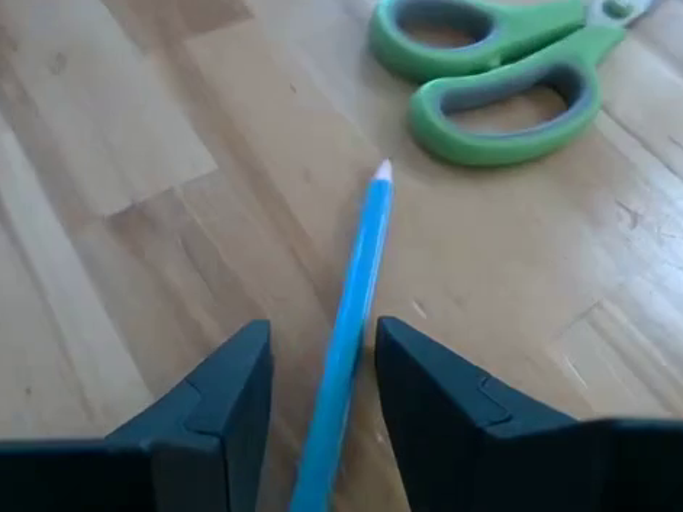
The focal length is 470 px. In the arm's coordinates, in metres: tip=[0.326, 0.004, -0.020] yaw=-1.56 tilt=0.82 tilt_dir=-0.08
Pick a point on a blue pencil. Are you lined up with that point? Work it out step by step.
Blue pencil: at (358, 270)
Going straight down, the gripper lands at: (322, 336)
Error right in the image ≈ 0.008 m
Error up in the image ≈ 0.015 m
Image right, in the arm's axes = (cos(yaw), sin(yaw)) = (cos(-1.56), sin(-1.56)) = (0.011, -1.000)
Image up, in the arm's axes = (-sin(yaw), cos(yaw)) = (1.000, 0.011)
Move = error right × image right + error up × image up = 0.008 × (0.011, -1.000) + 0.015 × (1.000, 0.011) = (0.015, -0.008) m
Target = tip + move = (0.326, 0.004) + (0.015, -0.008) = (0.341, -0.004) m
Distance to move = √(0.015² + (-0.008)²) = 0.017 m
Lined up (within 0.02 m)? 0.017 < 0.02, so yes
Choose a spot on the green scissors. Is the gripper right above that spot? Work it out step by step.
Green scissors: at (499, 74)
Going straight down, the gripper lands at: (322, 336)
Error right in the image ≈ 0.057 m
Error up in the image ≈ 0.081 m
Image right, in the arm's axes = (cos(yaw), sin(yaw)) = (cos(-1.56), sin(-1.56)) = (0.011, -1.000)
Image up, in the arm's axes = (-sin(yaw), cos(yaw)) = (1.000, 0.011)
Move = error right × image right + error up × image up = 0.057 × (0.011, -1.000) + 0.081 × (1.000, 0.011) = (0.082, -0.056) m
Target = tip + move = (0.326, 0.004) + (0.082, -0.056) = (0.408, -0.052) m
Distance to move = √(0.082² + (-0.056)²) = 0.099 m
Lined up (within 0.02 m)? 0.099 ≥ 0.02, so no
